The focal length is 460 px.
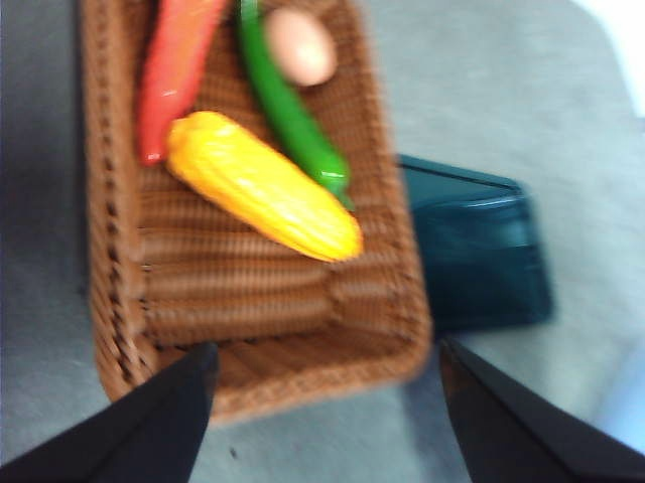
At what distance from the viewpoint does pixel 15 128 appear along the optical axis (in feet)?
0.816

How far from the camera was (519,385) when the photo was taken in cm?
9.4

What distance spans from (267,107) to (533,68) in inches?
20.55

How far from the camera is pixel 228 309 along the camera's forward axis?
0.917 ft

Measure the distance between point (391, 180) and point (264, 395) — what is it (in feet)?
0.569

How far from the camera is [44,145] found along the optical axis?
10.05 inches

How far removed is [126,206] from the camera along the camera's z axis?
8.46 inches

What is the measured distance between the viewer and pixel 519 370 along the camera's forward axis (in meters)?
0.453

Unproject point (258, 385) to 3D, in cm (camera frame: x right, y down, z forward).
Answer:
(-3.5, 7.0, 22.2)

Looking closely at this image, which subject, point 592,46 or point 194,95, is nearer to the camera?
point 194,95

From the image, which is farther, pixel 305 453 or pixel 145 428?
pixel 305 453

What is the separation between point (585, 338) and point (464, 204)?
24.0 centimetres

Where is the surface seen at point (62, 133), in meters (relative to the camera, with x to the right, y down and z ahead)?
(-0.152, -0.062, 0.263)

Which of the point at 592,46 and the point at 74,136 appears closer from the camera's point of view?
the point at 74,136

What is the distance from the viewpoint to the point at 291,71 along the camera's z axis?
0.335 metres

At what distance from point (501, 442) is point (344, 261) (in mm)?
245

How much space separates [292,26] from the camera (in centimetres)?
33.2

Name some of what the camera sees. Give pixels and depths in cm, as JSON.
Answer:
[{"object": "basket", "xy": [121, 252], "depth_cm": 20.4}, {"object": "carrot", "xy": [176, 70], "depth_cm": 26.6}, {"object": "corn", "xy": [264, 186], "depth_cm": 26.4}, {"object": "green vegetable", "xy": [292, 111], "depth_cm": 32.2}]
